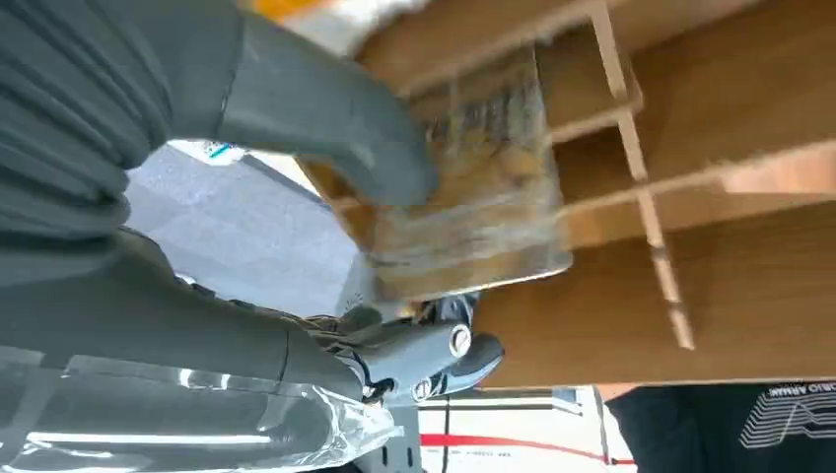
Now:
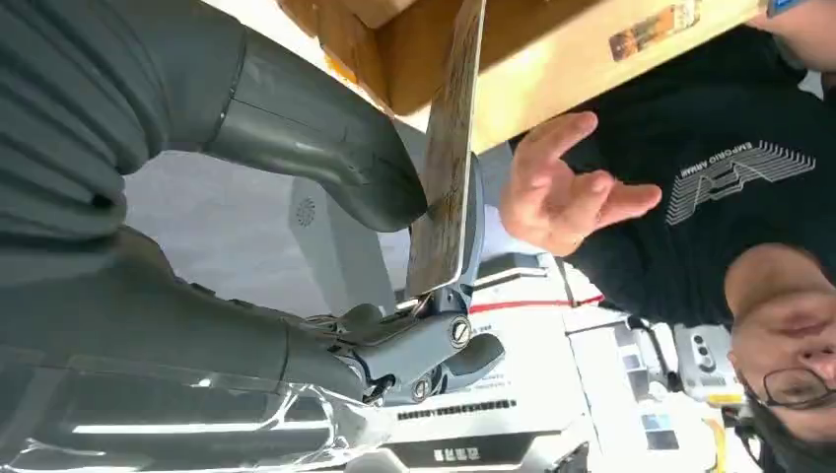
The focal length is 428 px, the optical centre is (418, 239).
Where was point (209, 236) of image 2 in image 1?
[258, 290]
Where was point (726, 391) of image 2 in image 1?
out of view
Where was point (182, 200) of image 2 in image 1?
[245, 253]
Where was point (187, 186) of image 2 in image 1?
[254, 243]
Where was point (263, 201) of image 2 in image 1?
[317, 272]
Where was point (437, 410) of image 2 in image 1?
out of view
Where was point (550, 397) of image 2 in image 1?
out of view
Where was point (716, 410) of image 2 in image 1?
out of view
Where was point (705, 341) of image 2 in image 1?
out of view
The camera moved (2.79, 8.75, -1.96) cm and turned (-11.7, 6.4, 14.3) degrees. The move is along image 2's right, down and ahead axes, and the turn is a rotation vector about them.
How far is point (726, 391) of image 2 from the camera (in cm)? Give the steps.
Same point in image 1: out of view, so can't triangulate
Estimated depth ≈ 152.0 cm
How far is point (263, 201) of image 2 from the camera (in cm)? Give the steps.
Same point in image 1: (317, 272)
Lens distortion: small
Corrected for the turn = (317, 272) rotated by (11.7, -6.4, -14.3) degrees = (266, 216)
Parallax in y = 216 - 201 = 15 px
Pixels from centre = 216 - 239 = -23 px
Depth = (focal length * move down - pixels from centre * move ahead) / parallax = (428 * 8.75 - (-23) * (-1.96)) / 15 = (3745 - 45.08) / 15 = 3699.92 / 15 = 246.7 cm
